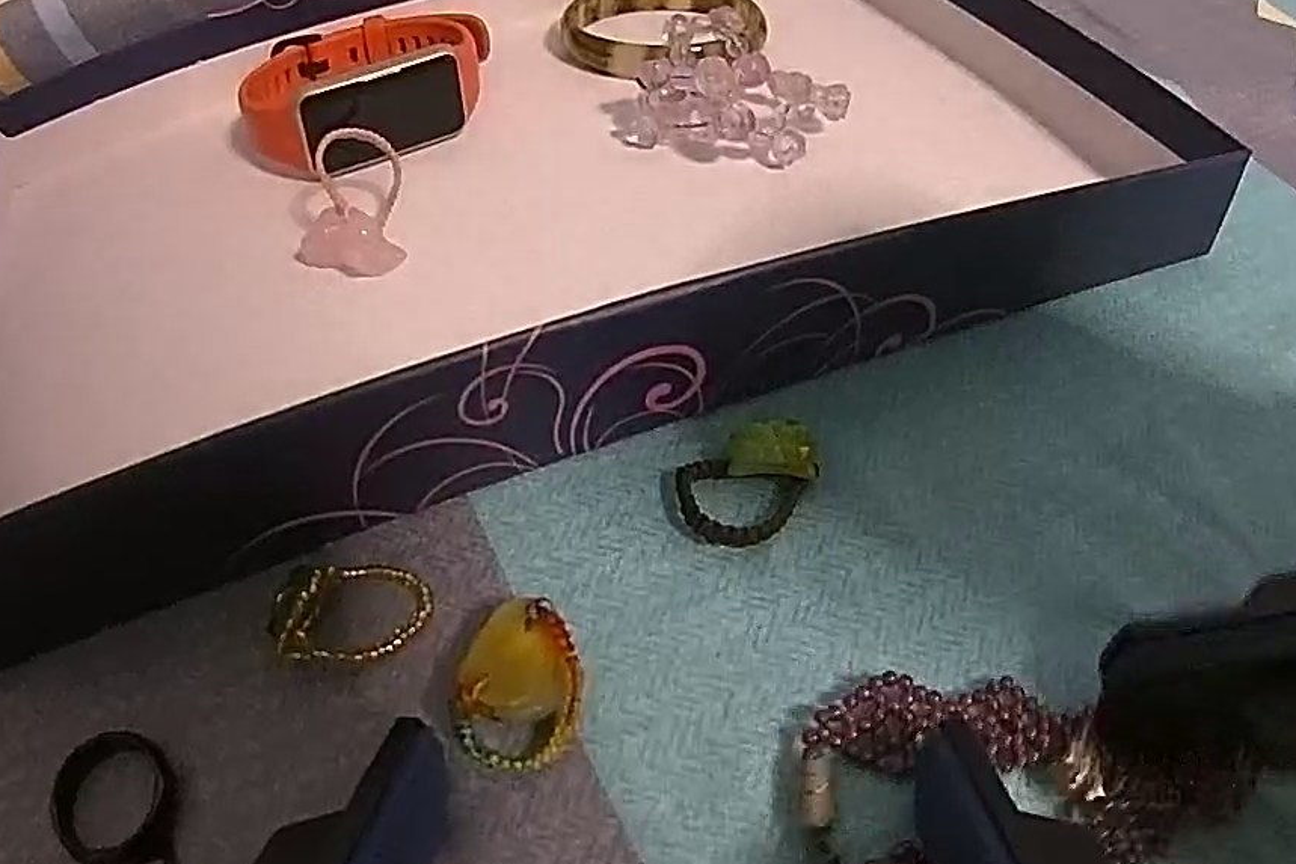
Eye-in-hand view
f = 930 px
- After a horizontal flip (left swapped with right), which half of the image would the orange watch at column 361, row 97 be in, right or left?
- Right
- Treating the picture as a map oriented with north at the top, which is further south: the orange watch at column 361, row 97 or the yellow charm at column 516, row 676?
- The yellow charm
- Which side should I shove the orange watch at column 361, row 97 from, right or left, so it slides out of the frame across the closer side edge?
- Right
